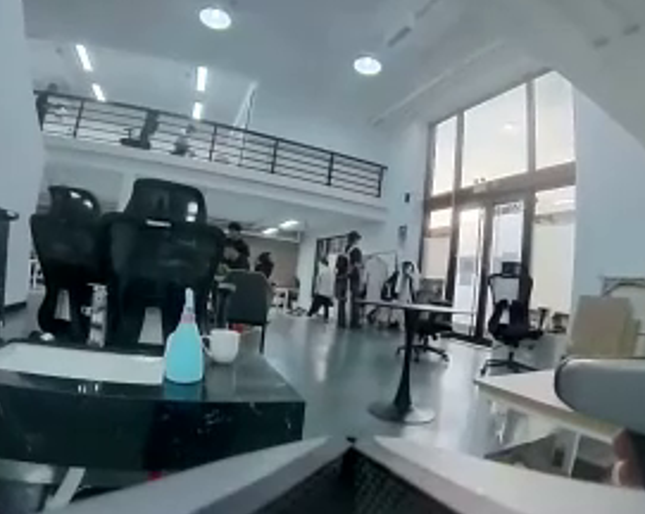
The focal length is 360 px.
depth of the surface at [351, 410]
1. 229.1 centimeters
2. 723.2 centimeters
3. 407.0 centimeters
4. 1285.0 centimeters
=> 1. 229.1 centimeters
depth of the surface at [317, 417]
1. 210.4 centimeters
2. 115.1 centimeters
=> 1. 210.4 centimeters
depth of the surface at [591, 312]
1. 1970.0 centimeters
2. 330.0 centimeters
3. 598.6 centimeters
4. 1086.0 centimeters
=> 2. 330.0 centimeters
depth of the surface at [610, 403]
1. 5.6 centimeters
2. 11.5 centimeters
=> 2. 11.5 centimeters
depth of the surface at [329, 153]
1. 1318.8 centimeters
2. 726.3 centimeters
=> 2. 726.3 centimeters
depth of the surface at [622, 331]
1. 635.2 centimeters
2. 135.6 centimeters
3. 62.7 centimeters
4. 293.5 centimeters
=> 4. 293.5 centimeters
